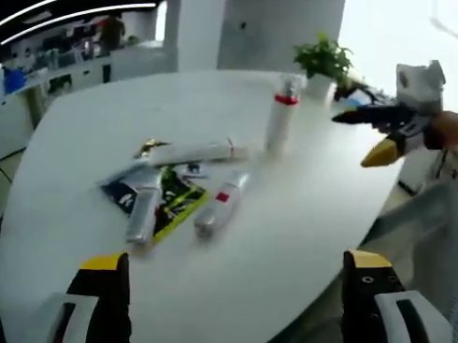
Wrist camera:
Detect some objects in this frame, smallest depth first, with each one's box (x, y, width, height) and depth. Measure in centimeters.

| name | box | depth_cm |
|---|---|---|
| clear plastic bottle | [193, 171, 57, 67] | 24.3 |
| green potted plant | [294, 32, 57, 54] | 82.1 |

